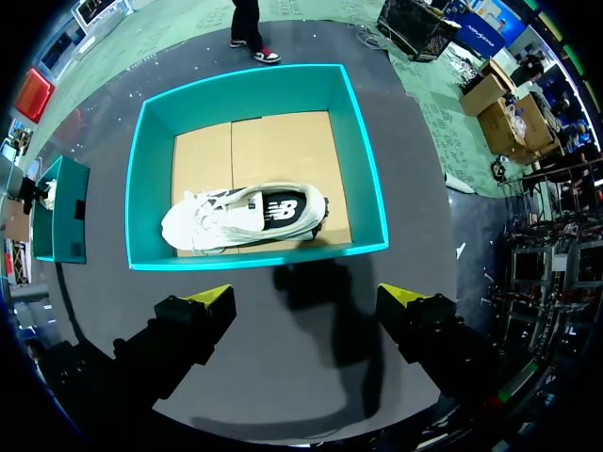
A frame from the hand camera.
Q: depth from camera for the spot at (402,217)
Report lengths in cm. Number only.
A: 38.4
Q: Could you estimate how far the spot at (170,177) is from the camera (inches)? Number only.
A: 13.6
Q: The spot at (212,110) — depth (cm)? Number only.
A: 32.2
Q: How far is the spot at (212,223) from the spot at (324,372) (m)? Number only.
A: 0.372
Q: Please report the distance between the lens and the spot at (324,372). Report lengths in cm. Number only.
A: 32.9
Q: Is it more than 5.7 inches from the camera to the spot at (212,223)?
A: Yep.
